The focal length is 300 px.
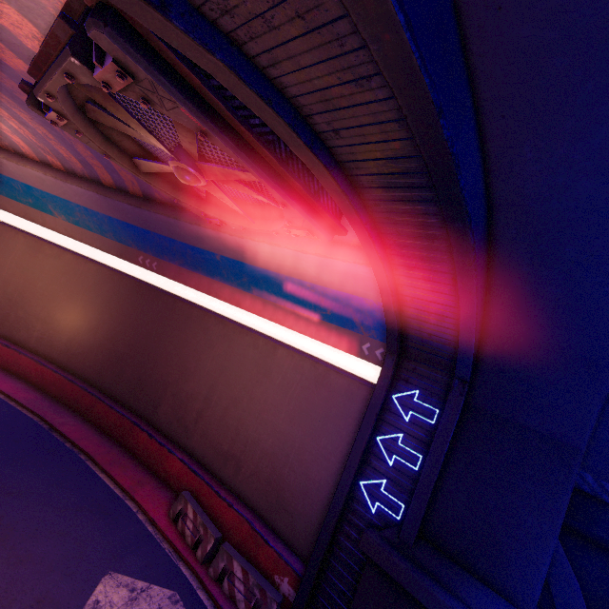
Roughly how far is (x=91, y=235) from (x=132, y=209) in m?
5.29

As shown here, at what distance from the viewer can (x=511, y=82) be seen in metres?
3.50

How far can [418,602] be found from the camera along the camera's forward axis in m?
7.54

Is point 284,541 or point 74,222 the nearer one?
point 284,541

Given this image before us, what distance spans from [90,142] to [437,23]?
26.6 feet

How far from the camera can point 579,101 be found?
3.41 meters

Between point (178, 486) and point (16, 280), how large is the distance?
16.4 meters

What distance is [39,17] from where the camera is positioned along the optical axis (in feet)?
17.1

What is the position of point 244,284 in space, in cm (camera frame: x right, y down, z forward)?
(-279, -90, 1407)

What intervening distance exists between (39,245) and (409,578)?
24.5 meters

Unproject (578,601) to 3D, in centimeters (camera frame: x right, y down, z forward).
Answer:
(661, 719, 736)

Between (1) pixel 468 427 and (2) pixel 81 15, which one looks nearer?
(2) pixel 81 15

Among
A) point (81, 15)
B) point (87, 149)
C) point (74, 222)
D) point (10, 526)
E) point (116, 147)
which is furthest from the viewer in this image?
point (74, 222)

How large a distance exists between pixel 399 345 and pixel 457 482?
12.9ft

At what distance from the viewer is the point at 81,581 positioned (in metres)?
8.33

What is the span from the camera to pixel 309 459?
37.0 ft

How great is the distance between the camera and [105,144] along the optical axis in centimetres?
777

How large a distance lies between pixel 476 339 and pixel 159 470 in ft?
46.1

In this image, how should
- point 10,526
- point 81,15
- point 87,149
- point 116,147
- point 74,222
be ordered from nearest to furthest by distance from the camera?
point 81,15, point 116,147, point 10,526, point 87,149, point 74,222

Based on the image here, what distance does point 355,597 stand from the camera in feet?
27.3

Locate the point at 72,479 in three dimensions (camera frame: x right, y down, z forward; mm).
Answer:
(-8941, 6738, 11750)

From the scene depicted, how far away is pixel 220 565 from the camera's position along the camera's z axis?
9891 millimetres

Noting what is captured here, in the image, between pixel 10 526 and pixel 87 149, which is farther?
pixel 87 149
